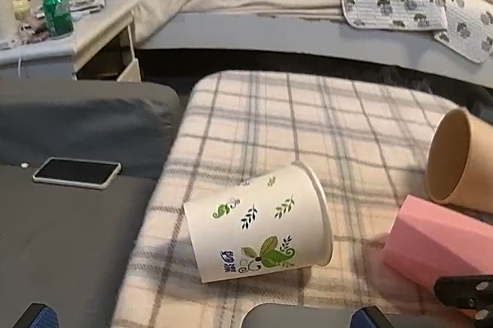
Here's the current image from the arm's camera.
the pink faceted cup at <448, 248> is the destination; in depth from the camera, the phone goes closer
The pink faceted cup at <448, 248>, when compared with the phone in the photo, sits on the right.
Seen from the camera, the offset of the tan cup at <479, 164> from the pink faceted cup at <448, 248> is 66 millimetres to the right, 60 millimetres up and 34 millimetres forward.
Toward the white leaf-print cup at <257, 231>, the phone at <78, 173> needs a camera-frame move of 261 millimetres to the right, 77 millimetres down and 429 millimetres back.
